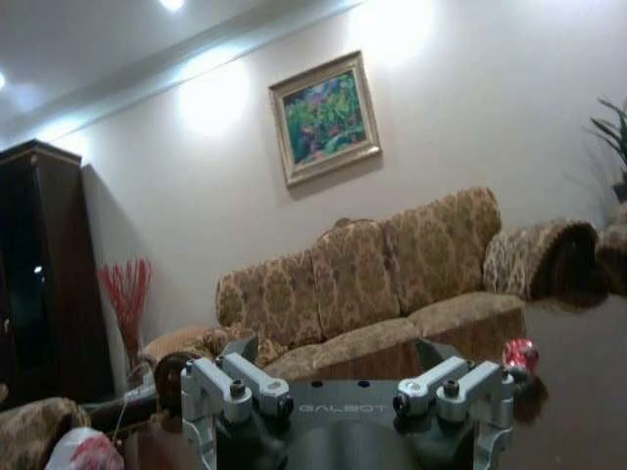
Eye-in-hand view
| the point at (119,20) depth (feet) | 7.6 |
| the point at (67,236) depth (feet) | 8.3 |
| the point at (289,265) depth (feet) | 7.4 |
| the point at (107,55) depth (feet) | 8.4 |
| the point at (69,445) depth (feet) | 2.2 |
